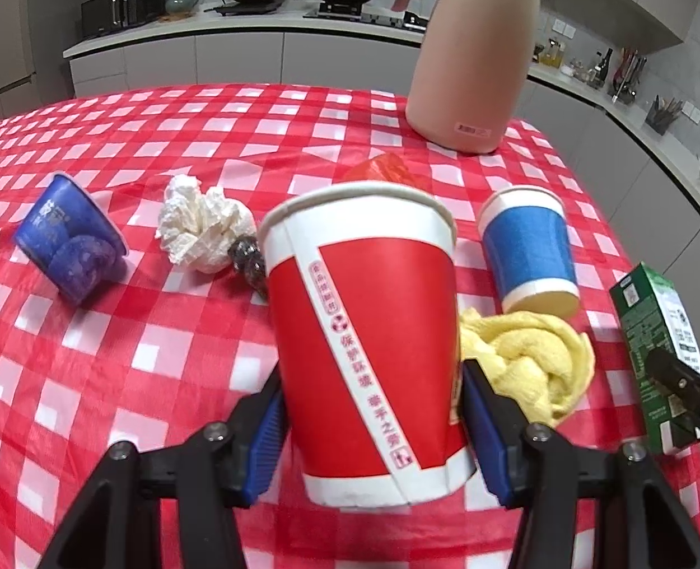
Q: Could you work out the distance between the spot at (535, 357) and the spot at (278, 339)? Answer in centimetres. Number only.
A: 12.4
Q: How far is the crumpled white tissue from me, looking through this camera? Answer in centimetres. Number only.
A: 18.4
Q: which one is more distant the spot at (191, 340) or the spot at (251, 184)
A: spot at (251, 184)
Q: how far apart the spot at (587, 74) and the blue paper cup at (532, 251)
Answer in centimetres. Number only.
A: 219.5
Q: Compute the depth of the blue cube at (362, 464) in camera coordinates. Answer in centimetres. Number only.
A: Not visible.
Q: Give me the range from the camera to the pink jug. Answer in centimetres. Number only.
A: 26.6
